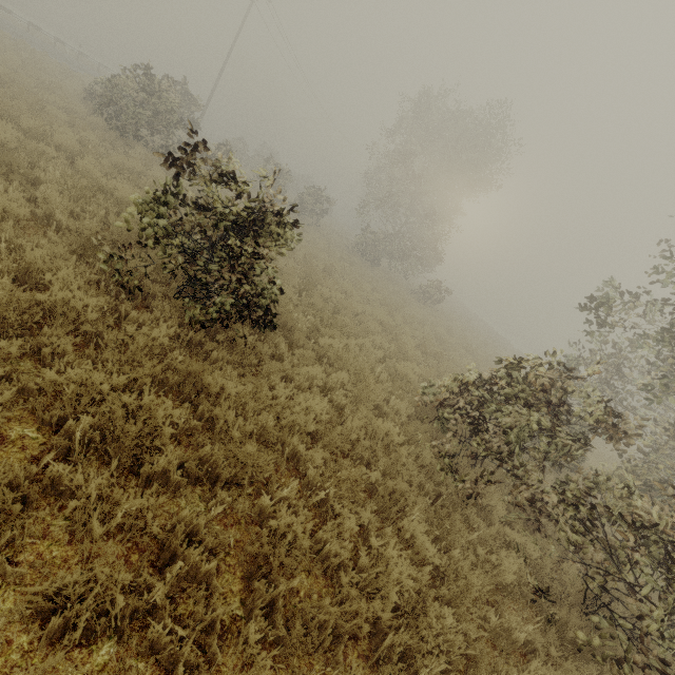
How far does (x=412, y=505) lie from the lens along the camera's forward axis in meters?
5.03

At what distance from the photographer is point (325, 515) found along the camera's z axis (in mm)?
4141

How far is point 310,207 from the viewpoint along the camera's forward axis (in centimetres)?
2422

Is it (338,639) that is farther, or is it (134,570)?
(338,639)

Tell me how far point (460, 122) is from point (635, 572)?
2604 centimetres

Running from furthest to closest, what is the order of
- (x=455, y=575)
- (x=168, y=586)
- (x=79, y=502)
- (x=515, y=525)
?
(x=515, y=525), (x=455, y=575), (x=168, y=586), (x=79, y=502)

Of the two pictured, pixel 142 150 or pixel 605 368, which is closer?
pixel 605 368

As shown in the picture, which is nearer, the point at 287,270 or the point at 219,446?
the point at 219,446

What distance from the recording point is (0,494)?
2.26 metres

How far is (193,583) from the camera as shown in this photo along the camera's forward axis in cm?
290

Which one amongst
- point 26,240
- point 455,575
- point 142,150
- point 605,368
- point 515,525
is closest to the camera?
point 455,575

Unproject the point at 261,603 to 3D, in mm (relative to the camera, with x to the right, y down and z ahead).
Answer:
(-662, 2306, 2922)

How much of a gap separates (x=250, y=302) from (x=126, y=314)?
1812mm

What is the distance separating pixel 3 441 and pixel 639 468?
1167cm

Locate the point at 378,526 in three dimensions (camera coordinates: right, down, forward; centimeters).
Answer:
(53, 248, 442)

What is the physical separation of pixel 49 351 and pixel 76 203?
202 inches

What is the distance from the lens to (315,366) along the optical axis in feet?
21.8

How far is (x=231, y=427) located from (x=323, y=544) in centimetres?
171

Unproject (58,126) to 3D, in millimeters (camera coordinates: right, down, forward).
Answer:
(-8369, -6344, 10125)

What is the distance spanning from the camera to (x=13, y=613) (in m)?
2.21

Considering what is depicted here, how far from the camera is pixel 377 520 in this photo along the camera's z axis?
14.4 ft

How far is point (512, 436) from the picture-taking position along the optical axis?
5602 mm
